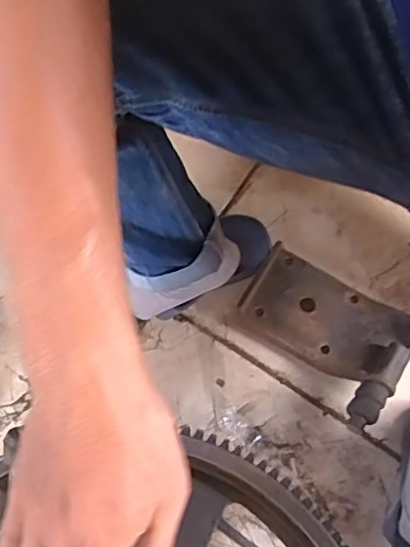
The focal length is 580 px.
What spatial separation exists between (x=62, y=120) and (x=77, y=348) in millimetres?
95

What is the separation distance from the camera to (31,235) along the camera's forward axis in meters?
0.25

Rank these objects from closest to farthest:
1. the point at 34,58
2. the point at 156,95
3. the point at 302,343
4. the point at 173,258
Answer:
the point at 34,58
the point at 156,95
the point at 173,258
the point at 302,343

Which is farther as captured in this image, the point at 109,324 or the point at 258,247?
the point at 258,247

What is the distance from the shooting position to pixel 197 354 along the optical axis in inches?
27.72

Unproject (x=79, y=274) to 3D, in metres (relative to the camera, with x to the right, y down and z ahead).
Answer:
(-0.053, 0.001, 0.247)

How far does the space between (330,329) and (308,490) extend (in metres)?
0.19

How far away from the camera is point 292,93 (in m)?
0.41

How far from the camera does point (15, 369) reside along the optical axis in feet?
2.33

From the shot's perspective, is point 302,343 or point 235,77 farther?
point 302,343

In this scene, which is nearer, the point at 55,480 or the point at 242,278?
the point at 55,480

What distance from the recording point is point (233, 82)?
0.39 metres

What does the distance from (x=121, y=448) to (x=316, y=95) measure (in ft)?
0.93

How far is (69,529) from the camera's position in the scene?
0.25 meters

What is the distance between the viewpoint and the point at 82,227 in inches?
9.72

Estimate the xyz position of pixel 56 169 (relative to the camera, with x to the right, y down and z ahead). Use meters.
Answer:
(-0.062, -0.042, 0.247)

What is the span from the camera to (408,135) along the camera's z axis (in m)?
0.44

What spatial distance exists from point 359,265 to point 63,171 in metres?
0.55

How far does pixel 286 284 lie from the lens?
0.70m

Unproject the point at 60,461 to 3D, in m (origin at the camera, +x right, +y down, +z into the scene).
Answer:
(-0.066, 0.085, 0.251)

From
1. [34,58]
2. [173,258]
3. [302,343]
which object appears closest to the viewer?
[34,58]

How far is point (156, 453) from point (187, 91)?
0.23 meters

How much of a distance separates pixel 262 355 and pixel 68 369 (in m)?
0.48
